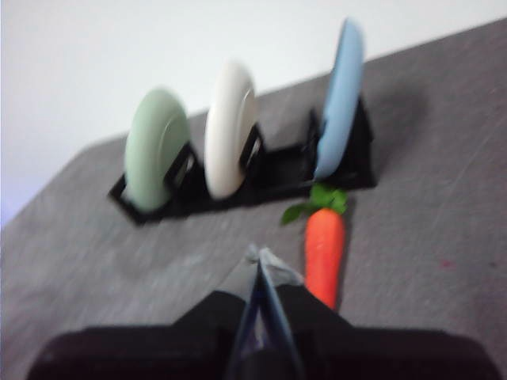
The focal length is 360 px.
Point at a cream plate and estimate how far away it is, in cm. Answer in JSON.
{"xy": [230, 127], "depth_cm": 42.7}
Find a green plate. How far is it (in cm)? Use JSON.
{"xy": [157, 147], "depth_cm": 49.4}
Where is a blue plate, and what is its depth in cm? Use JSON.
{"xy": [339, 95], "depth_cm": 37.0}
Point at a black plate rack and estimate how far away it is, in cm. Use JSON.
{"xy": [261, 178], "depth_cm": 54.3}
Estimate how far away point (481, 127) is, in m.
0.45
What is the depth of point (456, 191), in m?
0.39
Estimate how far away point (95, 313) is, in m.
0.48
